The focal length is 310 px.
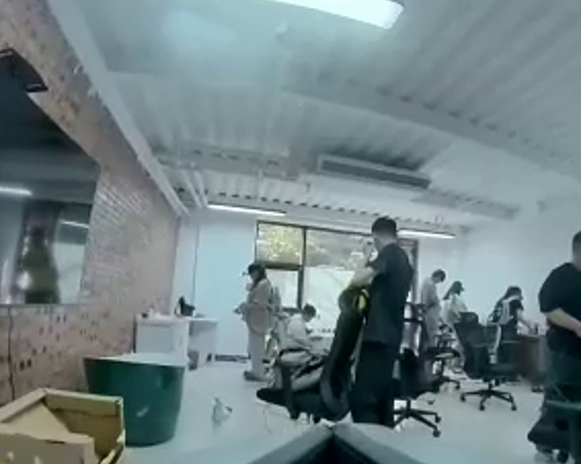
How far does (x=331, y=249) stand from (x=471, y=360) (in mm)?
3169

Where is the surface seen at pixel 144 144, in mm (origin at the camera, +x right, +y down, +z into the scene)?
(-1684, -1019, 3482)

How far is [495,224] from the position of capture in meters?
5.054

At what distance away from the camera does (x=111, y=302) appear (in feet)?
9.595

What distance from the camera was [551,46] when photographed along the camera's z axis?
5.583 ft

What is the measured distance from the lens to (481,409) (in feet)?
9.420

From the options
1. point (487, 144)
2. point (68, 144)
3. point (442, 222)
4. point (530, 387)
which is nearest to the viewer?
point (68, 144)

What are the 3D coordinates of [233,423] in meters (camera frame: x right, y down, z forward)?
(-0.601, 1.818, 2.645)

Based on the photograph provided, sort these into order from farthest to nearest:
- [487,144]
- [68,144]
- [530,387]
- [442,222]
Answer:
[442,222]
[530,387]
[487,144]
[68,144]

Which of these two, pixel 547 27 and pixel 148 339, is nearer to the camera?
pixel 547 27

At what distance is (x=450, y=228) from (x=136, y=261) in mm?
5206

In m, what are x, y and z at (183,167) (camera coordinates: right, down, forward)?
(-1.390, -0.850, 4.021)

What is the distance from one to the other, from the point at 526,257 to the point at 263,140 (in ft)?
15.180

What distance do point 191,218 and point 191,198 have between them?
14.80 inches

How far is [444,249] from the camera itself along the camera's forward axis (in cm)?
537.6

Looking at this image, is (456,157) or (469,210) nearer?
(456,157)

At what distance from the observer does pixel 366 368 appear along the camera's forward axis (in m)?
1.771

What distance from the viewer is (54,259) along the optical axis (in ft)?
4.234

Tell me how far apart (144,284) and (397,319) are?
11.160 ft

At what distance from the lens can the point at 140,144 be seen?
3330mm

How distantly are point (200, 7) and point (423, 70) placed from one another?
5.883 feet

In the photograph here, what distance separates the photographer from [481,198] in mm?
4684

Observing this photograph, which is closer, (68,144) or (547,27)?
(68,144)
